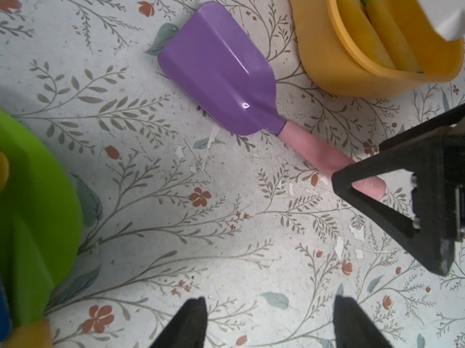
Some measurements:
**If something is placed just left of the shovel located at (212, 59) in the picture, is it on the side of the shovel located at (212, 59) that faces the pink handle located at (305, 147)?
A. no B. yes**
A.

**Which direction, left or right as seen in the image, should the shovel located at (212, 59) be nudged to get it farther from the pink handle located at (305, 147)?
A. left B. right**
A.

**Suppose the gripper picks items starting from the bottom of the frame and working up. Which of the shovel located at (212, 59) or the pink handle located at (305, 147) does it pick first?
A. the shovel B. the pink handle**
B.

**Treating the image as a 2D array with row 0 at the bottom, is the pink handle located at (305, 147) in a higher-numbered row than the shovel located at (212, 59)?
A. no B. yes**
A.

